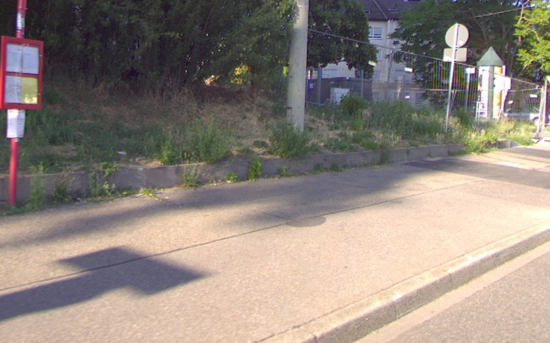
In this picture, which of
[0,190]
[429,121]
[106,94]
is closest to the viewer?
[0,190]

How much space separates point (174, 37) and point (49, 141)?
3731 mm

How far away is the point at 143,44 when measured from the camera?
377 inches

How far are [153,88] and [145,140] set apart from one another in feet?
7.66

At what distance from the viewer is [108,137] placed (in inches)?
328

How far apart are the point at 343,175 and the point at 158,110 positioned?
11.5 ft

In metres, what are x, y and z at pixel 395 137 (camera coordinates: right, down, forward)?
(2.53, -0.72, 13.06)

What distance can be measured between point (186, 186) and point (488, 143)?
10.6 m

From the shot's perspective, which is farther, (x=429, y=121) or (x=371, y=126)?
(x=429, y=121)

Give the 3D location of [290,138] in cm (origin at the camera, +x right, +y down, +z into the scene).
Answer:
(22, -53, 961)

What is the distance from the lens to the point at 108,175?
6989 millimetres

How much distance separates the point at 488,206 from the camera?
822 centimetres

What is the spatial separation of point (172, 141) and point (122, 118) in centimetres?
143

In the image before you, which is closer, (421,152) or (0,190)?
(0,190)

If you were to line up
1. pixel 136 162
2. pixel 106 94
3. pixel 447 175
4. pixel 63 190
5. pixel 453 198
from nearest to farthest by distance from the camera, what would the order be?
pixel 63 190
pixel 136 162
pixel 453 198
pixel 106 94
pixel 447 175

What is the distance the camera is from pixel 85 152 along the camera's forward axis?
739cm

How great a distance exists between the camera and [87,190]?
675 cm

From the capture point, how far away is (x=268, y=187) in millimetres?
8209

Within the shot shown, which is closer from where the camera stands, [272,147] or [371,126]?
[272,147]

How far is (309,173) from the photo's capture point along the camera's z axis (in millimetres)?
9825

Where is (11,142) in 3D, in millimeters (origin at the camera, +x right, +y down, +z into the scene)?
(-3476, -337, 7139)

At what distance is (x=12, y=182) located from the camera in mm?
5903

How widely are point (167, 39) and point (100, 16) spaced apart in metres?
1.72
